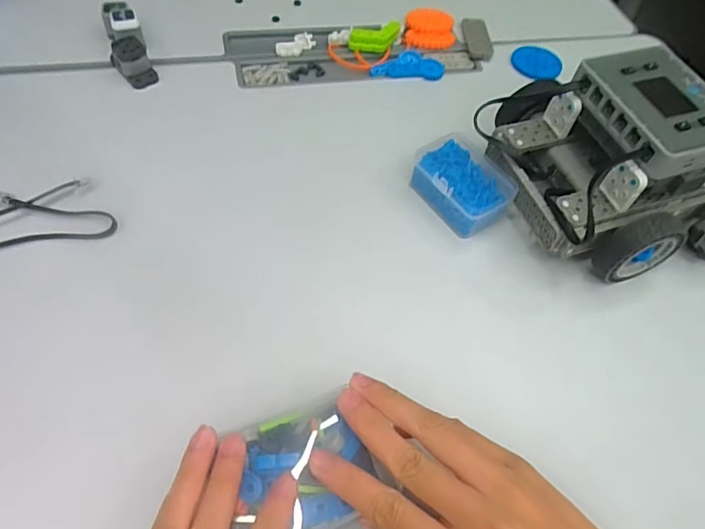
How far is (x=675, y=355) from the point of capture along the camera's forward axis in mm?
528

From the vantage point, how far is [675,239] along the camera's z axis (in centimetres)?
35.4

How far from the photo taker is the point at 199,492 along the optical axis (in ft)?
0.796

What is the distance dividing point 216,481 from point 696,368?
1.620 ft

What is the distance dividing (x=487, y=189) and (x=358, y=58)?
205 mm

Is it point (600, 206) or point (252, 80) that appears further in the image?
point (252, 80)

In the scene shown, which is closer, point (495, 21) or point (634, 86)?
point (634, 86)

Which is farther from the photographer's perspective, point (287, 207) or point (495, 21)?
point (495, 21)

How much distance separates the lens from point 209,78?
47.1cm

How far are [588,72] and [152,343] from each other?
0.373 meters

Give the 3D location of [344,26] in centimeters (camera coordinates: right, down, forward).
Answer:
(-0.8, -24.8, 53.2)

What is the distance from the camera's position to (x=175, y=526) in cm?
23.0

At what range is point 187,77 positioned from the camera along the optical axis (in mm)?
469

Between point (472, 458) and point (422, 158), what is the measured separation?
0.237 m

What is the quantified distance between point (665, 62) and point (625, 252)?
0.141m

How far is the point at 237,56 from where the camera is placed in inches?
19.32

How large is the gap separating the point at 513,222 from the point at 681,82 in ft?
0.481

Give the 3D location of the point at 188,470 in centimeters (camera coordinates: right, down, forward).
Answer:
(-7.9, 9.9, 24.6)

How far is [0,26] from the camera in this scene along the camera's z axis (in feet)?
1.621

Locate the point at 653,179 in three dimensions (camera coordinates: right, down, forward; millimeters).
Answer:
(195, -56, 332)

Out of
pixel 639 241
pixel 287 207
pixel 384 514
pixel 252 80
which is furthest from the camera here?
pixel 252 80

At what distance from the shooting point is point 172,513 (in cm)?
23.4

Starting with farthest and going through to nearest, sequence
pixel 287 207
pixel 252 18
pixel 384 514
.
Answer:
pixel 252 18, pixel 287 207, pixel 384 514
